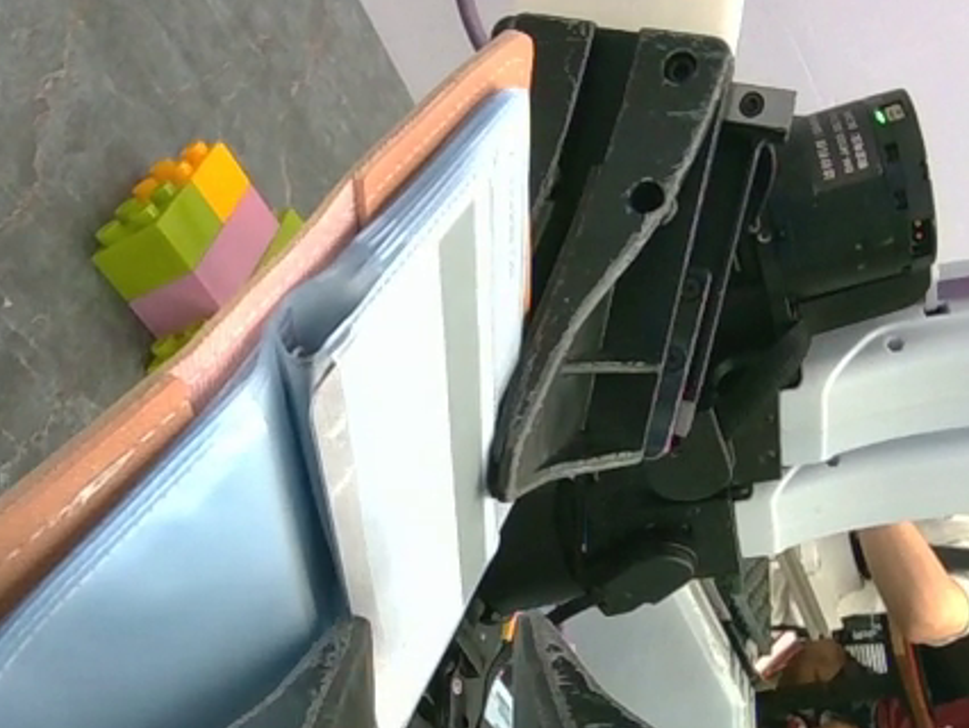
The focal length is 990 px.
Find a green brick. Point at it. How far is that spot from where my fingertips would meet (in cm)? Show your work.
Where the fingertips would meet: pixel (439, 633), depth ≈ 14.9 cm
Green brick: pixel (158, 235), depth ≈ 32.1 cm
Ahead = object depth - fingertip depth = 32.1 - 14.9 = 17.2 cm
Right of the fingertips ≈ -9.5 cm
Down from the fingertips ≈ -10.9 cm
Straight-line distance = √(ahead² + right² + down²) = √(17.2² + (-9.5)² + (-10.9)²) = 22.5 cm
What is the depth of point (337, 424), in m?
0.12
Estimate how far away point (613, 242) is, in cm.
21.3
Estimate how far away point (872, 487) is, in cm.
41.1
